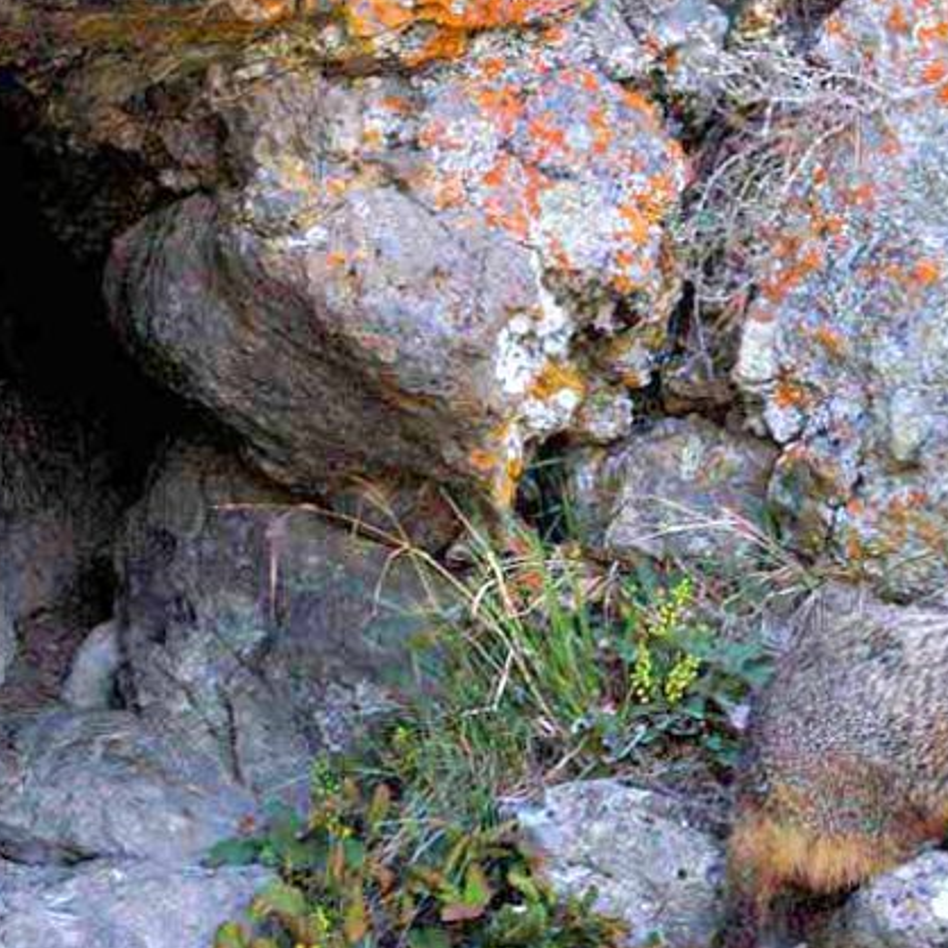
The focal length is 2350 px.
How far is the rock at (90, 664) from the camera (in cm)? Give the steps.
Opposite edges: (102, 621), (88, 709)
Physical size ≈ 28.2 cm
Size in the image = √((102 − 88)² + (709 − 621)²) = 89 px
Distance from the camera = focal length × physical size / size in the image = 2350 × 28.2 / 89 = 744.6 cm
